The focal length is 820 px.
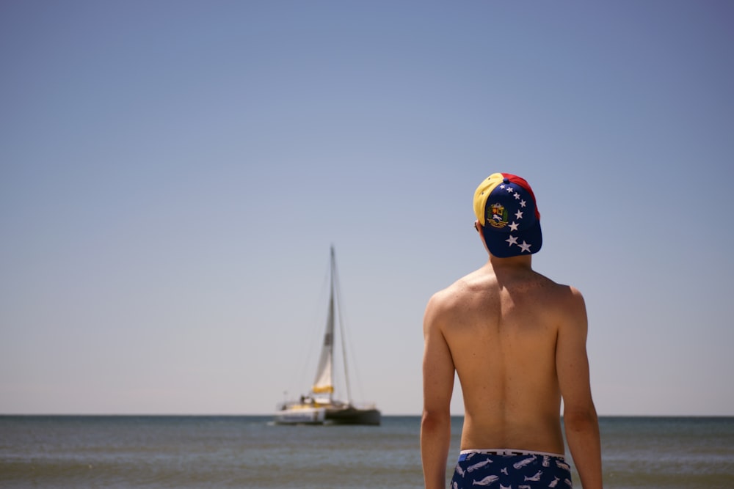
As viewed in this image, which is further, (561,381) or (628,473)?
(628,473)

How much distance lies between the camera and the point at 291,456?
31.3 m

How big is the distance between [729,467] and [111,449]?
26.0 m

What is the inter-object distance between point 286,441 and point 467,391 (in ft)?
148

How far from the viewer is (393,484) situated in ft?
62.7

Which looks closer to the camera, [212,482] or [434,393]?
[434,393]

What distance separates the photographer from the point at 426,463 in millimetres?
2734

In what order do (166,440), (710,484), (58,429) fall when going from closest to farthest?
(710,484)
(166,440)
(58,429)

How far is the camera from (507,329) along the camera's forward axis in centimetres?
269

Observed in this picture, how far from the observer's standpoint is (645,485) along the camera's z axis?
19078 mm

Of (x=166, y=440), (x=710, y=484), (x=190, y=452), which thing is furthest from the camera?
(x=166, y=440)

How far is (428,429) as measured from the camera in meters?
2.73

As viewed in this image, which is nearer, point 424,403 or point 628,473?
point 424,403

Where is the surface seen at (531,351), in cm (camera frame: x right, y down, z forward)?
(54, 35, 268)

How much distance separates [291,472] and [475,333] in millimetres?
21536

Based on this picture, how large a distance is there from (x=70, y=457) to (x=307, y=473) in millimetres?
11796

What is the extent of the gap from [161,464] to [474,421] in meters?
25.4

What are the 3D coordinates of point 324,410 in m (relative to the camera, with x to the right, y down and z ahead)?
(-3.40, 13.43, 65.75)

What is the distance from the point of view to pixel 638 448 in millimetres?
37594

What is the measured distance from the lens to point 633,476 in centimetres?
2134

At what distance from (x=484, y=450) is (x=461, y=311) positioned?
0.47 metres

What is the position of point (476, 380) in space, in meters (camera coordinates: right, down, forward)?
(0.37, 0.46, 2.75)

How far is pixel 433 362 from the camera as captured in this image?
2.80m
